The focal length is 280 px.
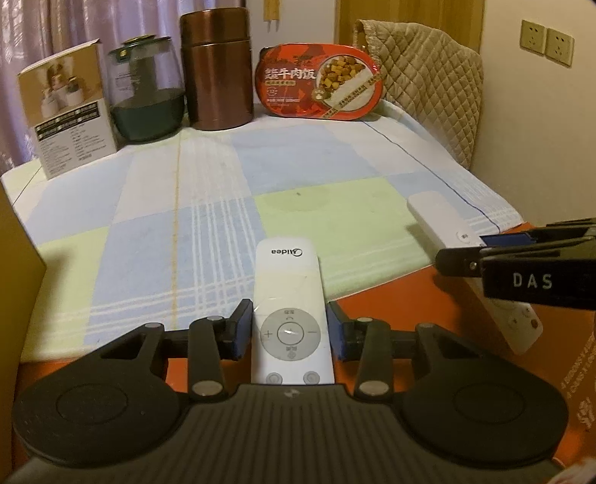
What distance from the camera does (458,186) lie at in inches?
11.91

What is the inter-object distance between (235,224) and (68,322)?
0.163m

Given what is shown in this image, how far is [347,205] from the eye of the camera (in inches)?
10.41

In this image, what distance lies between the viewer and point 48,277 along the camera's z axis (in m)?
0.182

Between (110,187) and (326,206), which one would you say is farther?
(110,187)

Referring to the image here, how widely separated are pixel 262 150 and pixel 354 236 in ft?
0.605

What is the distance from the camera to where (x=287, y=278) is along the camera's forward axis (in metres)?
0.164

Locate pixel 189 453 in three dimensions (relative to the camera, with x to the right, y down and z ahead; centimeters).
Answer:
(-2.0, 4.0, 4.0)

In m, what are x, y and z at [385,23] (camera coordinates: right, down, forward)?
(0.176, -0.431, 0.424)

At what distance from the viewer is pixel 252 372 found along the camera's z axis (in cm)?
12.8

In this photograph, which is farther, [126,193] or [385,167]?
[385,167]

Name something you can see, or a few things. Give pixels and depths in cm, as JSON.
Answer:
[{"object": "checked cloth", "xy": [207, 209], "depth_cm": 25.6}, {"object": "midea remote", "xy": [289, 296], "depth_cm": 15.5}]

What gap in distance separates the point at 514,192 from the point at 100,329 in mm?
946

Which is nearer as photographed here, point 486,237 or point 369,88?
point 486,237

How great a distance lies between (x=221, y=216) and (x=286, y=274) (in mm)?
110

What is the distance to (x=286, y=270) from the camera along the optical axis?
0.168 m

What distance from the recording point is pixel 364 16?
1.454ft

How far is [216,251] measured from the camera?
0.216 meters
